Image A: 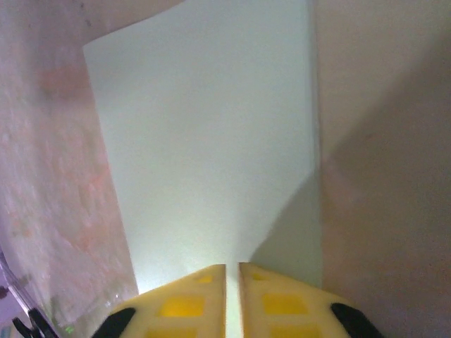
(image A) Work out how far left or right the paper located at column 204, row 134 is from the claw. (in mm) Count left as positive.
9
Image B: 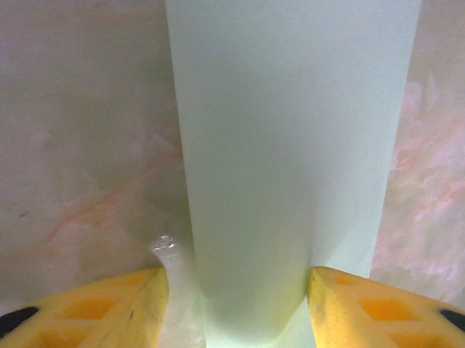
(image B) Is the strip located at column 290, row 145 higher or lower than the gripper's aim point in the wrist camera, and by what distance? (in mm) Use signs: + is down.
-36
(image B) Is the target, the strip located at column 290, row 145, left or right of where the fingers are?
right
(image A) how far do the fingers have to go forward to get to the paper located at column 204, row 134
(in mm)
15
